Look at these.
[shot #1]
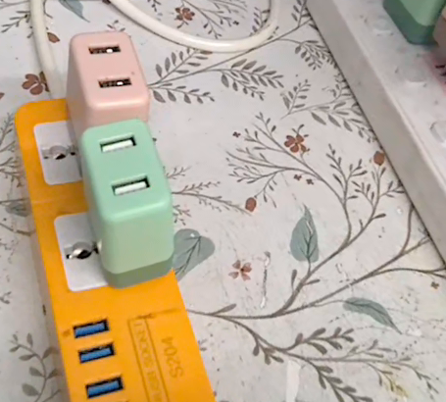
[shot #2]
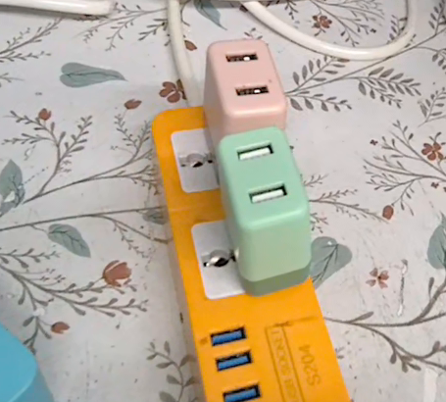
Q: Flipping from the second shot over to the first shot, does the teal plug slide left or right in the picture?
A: Left.
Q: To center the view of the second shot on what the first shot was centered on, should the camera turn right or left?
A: Right.
